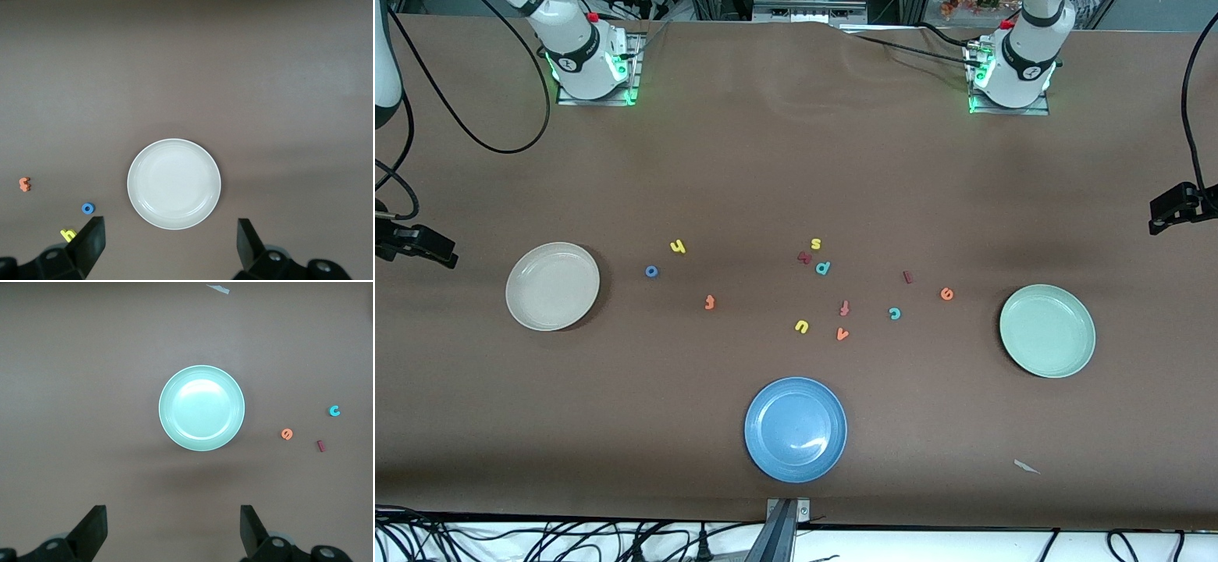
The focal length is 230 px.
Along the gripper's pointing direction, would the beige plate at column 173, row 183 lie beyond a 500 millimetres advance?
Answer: No.
